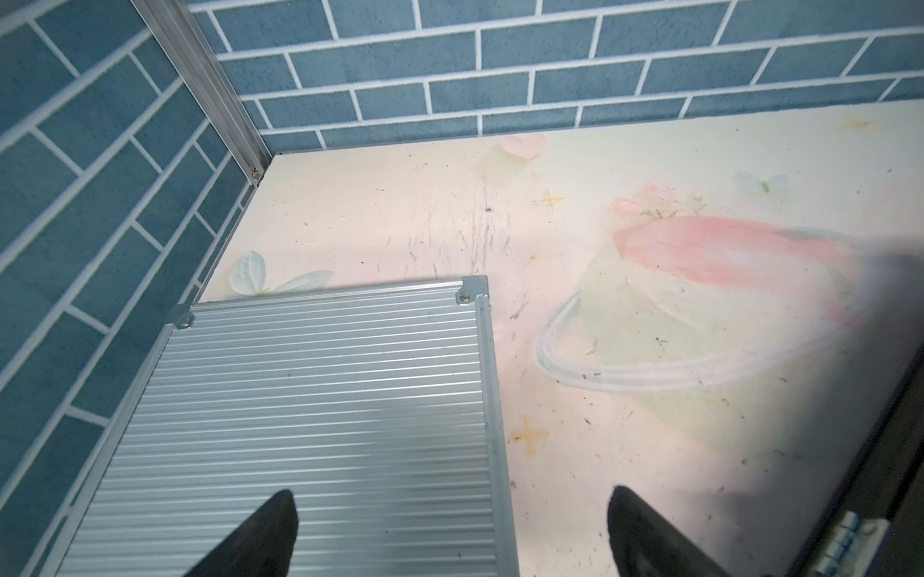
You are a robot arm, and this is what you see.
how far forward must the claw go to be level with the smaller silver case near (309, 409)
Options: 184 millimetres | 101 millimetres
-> 101 millimetres
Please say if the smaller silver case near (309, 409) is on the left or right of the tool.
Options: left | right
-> left
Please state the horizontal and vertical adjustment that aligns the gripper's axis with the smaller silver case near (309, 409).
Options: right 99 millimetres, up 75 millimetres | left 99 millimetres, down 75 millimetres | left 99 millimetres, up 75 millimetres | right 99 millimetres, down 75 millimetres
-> left 99 millimetres, down 75 millimetres
